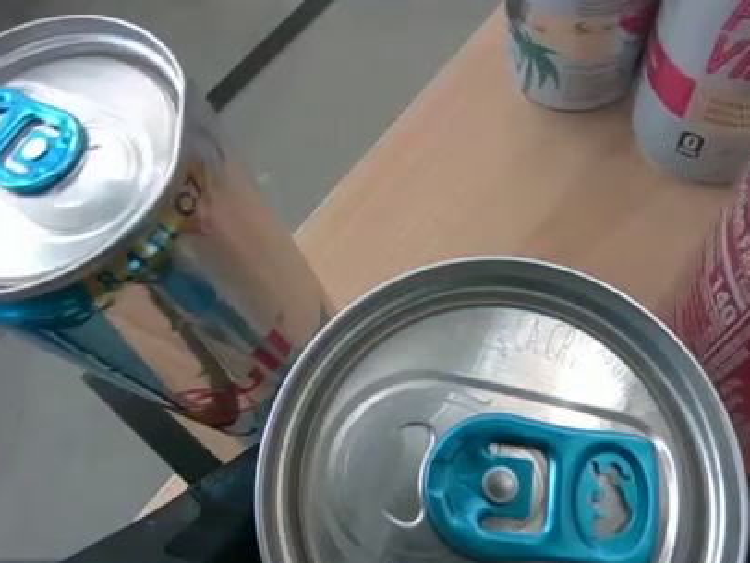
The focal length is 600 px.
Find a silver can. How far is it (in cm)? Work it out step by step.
Pixel: (505, 501)
Opposite edges: (259, 461), (739, 461)
Size in pixels = 739 - 259 = 480 px
True size ≈ 5.5 cm
Depth = focal length × true size / size in pixels = 600 × 5.5 / 480 = 6.9 cm
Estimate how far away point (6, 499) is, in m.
1.30
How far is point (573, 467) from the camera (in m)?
0.07
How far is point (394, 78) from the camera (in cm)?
153.3
